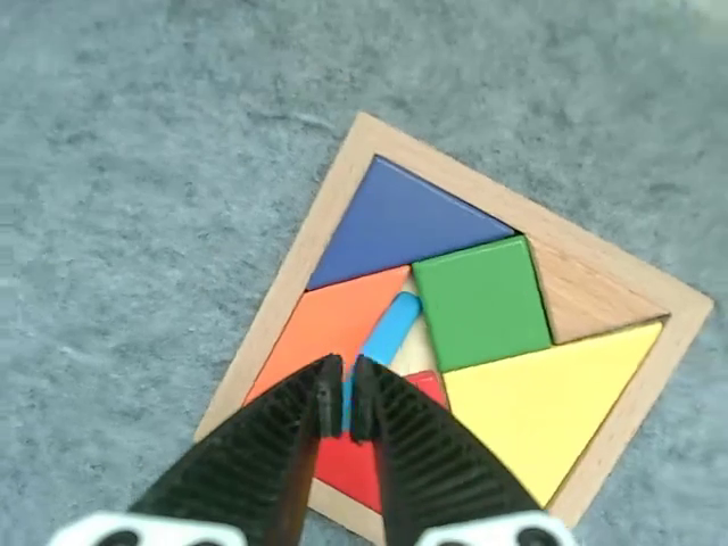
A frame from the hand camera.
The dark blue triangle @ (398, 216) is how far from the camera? 16.0 centimeters
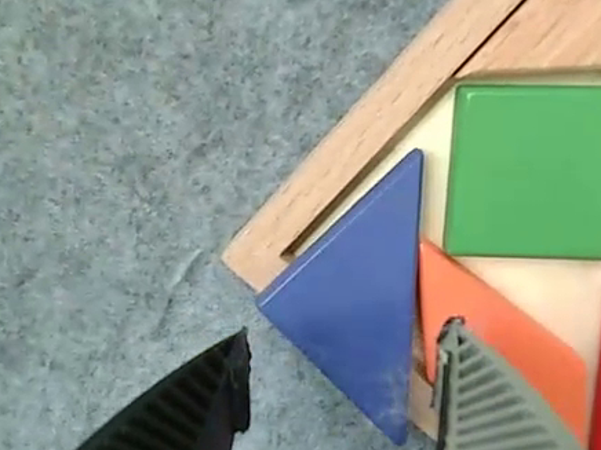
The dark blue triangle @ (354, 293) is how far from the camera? 13.9 centimeters
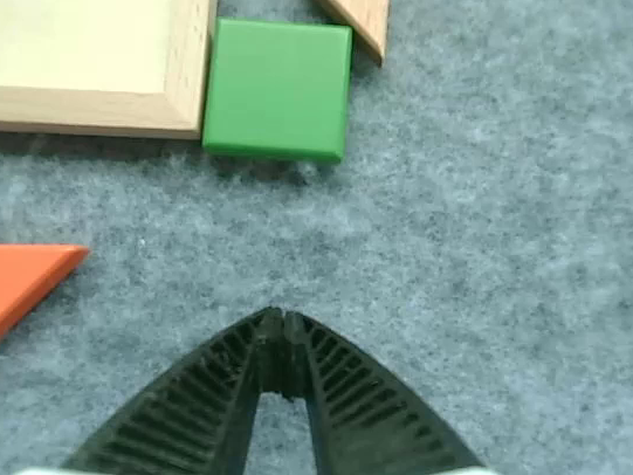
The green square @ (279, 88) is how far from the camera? 13.1 centimeters
